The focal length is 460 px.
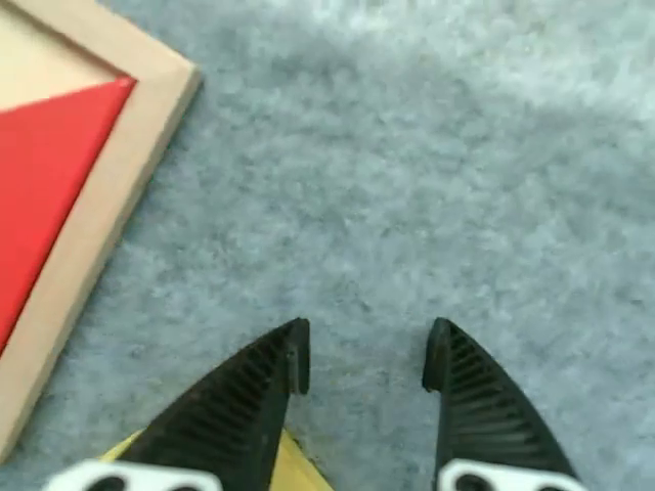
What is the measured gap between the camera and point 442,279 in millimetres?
123

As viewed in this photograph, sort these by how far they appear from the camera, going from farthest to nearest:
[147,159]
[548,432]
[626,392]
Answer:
[626,392] → [147,159] → [548,432]

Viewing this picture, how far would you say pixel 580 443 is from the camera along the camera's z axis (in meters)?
0.134

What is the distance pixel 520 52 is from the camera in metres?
0.111

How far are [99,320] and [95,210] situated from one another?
0.109 ft

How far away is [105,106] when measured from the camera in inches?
4.04

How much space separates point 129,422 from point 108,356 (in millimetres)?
21

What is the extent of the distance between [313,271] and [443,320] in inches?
1.44

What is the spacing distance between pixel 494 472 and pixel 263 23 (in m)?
0.104

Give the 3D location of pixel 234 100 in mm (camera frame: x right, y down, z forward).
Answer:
(-25, -35, 112)

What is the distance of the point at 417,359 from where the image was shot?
0.127m

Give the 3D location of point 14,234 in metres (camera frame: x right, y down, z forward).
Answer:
(-0.076, -0.003, 0.108)

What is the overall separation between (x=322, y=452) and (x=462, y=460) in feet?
0.213

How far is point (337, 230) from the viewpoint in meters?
0.119

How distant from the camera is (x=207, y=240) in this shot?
0.119 meters

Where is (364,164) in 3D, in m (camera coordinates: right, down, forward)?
(0.006, -0.021, 0.116)

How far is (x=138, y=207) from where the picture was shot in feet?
0.386

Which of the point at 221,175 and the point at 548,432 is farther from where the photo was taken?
the point at 221,175

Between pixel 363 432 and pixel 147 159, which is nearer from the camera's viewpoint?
pixel 147 159

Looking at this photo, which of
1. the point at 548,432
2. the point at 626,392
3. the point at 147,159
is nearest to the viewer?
the point at 548,432

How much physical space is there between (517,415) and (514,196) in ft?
0.181

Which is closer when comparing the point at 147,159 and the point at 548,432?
the point at 548,432

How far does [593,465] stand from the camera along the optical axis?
0.136 metres
